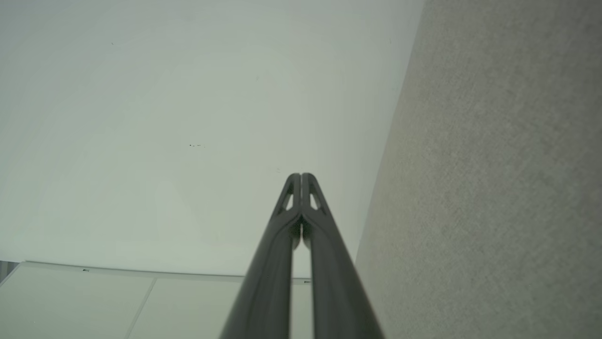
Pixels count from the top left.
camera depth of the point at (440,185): 22.0 cm.
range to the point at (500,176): 15.5 cm.
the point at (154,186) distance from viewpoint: 75.4 cm.
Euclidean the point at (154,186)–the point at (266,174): 37.8 cm.
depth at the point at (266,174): 75.9 cm.
